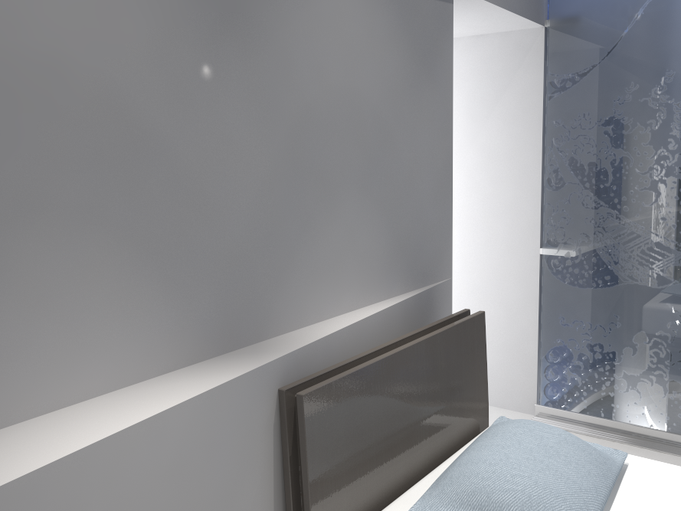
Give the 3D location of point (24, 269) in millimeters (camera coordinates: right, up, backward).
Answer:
(-598, -26, -1300)

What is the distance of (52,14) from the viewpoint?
130 centimetres

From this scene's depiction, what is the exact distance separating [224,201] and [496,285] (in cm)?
227

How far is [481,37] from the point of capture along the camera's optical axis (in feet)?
11.5

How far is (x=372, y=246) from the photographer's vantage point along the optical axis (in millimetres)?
2237

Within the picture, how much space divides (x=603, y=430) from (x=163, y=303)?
260 centimetres

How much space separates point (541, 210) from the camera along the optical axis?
3444 mm

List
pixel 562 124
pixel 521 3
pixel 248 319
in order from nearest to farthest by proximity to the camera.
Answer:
1. pixel 248 319
2. pixel 521 3
3. pixel 562 124

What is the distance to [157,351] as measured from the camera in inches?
61.6

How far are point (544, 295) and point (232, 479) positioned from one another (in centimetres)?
232

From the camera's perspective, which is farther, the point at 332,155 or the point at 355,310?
the point at 355,310

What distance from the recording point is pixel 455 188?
371cm

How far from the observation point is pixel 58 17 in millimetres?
1312

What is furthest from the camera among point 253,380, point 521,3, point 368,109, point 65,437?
point 521,3

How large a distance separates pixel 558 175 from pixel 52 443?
2.75 meters

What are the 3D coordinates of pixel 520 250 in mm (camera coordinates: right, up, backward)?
(941, 24, -3533)

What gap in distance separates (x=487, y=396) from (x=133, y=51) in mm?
1720

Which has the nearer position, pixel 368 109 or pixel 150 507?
pixel 150 507

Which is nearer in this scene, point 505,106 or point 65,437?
point 65,437

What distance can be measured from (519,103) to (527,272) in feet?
2.85

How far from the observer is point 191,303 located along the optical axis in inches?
64.3

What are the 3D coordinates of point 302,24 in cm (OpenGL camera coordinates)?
(-11, 64, -188)

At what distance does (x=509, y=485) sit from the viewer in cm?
172
